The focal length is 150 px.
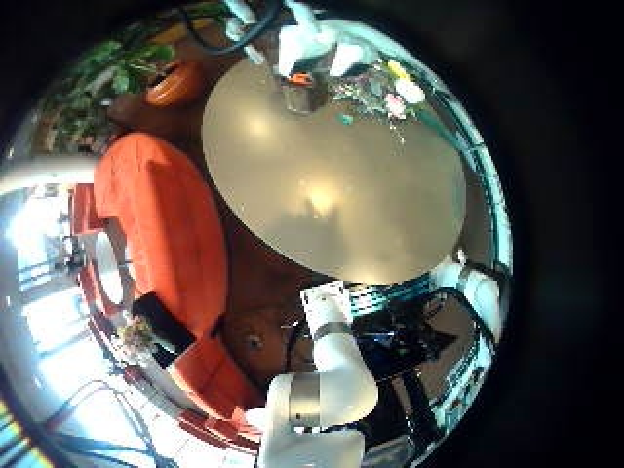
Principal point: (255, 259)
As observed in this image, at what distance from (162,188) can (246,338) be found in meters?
1.41

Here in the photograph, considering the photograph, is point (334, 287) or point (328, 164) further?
point (334, 287)

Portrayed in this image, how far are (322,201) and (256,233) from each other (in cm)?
16.5

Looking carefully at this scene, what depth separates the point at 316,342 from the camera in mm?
253

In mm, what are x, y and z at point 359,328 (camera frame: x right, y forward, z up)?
(345, 375, -222)

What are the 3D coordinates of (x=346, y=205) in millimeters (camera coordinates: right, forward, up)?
(198, 265, 115)

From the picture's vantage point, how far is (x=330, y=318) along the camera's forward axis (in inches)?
11.36

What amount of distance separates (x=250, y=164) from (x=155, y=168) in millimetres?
626

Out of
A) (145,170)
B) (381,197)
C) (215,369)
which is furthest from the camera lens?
(215,369)

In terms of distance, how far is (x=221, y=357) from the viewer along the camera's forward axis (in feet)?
4.28

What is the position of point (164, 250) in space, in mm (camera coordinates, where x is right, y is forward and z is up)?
(-413, 622, 43)

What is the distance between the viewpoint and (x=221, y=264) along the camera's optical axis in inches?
39.75

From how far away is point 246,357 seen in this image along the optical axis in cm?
140.0

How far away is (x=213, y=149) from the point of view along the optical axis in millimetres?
326

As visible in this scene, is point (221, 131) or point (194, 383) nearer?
point (221, 131)

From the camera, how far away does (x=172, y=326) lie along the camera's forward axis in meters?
0.64

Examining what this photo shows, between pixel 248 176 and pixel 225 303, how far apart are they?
1.02 metres

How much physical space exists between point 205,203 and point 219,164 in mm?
639

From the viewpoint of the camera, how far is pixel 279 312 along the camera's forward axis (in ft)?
3.83

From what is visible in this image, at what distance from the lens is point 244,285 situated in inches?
47.64

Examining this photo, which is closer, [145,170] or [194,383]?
[145,170]

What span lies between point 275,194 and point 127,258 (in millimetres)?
1827

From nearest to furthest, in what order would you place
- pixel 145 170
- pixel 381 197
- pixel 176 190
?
pixel 381 197 → pixel 145 170 → pixel 176 190
